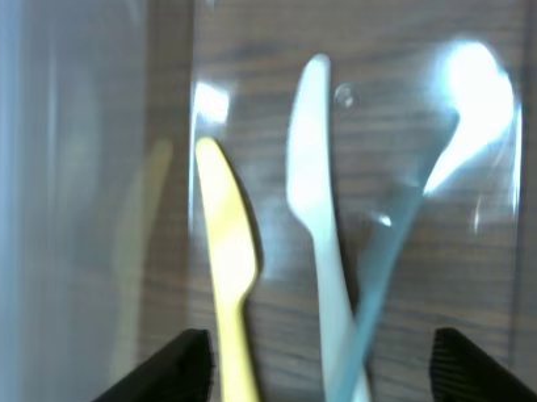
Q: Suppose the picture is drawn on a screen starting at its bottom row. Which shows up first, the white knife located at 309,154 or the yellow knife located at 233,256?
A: the yellow knife
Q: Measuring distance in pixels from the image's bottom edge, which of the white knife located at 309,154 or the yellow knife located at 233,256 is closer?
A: the yellow knife
